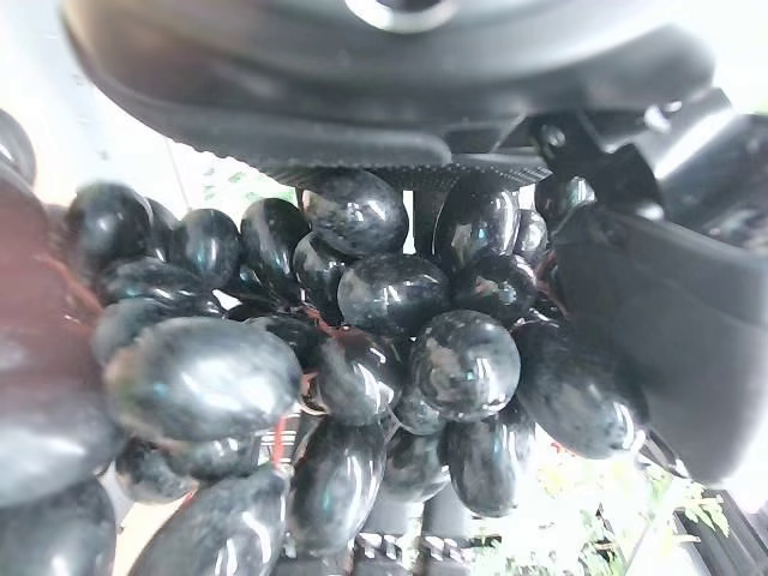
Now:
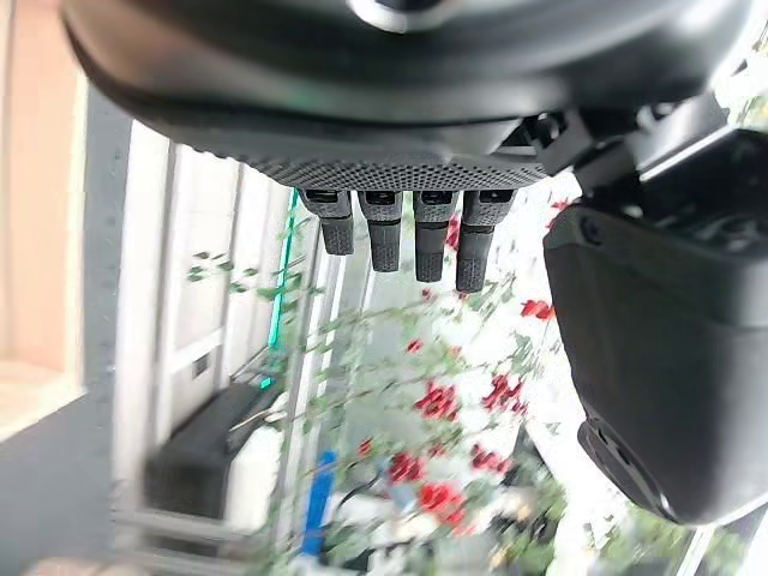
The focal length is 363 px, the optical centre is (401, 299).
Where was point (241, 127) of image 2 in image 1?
on the gripper
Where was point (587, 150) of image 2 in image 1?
on the gripper
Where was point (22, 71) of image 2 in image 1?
out of view
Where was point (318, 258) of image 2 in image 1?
hidden
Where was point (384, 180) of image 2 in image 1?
on the gripper
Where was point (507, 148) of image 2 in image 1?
on the gripper
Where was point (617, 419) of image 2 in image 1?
on the gripper
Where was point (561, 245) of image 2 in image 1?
on the gripper
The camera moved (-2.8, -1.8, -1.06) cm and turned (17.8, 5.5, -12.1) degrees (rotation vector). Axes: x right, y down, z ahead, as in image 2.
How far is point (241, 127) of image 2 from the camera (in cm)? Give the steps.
Match in image 1: it moves with the camera, so can't triangulate
Depth ≈ 5.9 cm
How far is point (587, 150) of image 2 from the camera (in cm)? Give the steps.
Match in image 1: it moves with the camera, so can't triangulate
Depth ≈ 7.7 cm
